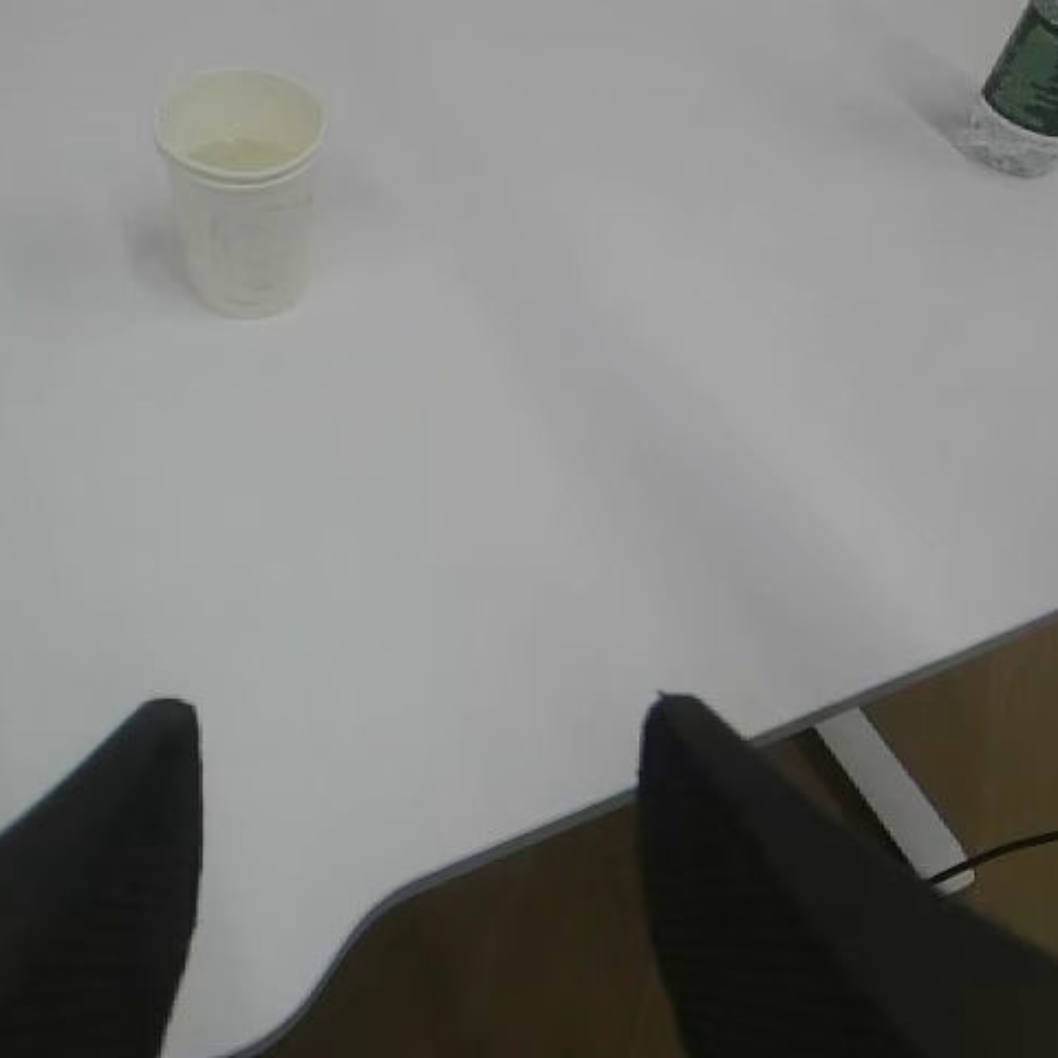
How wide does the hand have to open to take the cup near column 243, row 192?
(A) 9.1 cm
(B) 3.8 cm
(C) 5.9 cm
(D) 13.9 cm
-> (C) 5.9 cm
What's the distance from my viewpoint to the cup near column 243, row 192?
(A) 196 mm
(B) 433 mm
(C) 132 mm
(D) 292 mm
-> (B) 433 mm
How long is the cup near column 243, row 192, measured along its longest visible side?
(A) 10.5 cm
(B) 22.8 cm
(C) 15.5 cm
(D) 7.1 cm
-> (A) 10.5 cm
